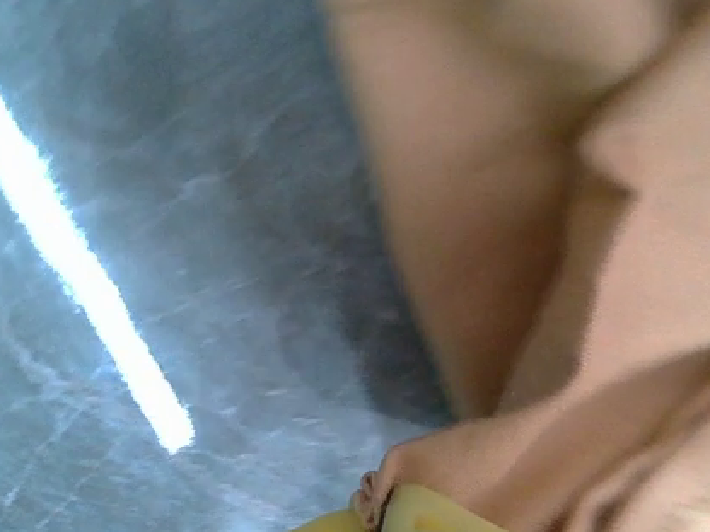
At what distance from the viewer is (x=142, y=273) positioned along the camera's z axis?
105mm

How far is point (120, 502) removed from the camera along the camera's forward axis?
5.06 inches

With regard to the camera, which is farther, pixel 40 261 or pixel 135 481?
pixel 135 481

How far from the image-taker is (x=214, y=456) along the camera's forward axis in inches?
5.00

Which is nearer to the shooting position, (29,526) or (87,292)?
(87,292)

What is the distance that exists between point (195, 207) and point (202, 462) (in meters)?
0.053

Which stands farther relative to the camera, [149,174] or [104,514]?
[104,514]

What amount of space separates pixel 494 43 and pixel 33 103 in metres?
0.064

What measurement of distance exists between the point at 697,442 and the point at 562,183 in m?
0.068

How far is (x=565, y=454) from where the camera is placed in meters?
0.130

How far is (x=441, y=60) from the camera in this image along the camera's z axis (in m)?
0.098

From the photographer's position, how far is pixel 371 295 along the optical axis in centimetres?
11.5

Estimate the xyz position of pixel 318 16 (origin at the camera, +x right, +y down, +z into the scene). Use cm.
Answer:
(-0.5, -3.4, 9.1)

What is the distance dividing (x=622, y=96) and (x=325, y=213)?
0.162ft

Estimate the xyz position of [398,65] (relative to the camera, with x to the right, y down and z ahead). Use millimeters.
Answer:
(6, -29, 96)

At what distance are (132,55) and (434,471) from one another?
0.080m

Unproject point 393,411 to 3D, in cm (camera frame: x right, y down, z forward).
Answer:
(0.8, 2.8, 13.0)

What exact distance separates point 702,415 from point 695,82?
69 mm

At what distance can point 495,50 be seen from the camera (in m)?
0.098

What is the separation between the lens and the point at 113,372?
0.372ft

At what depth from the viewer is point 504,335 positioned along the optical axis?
0.123 meters
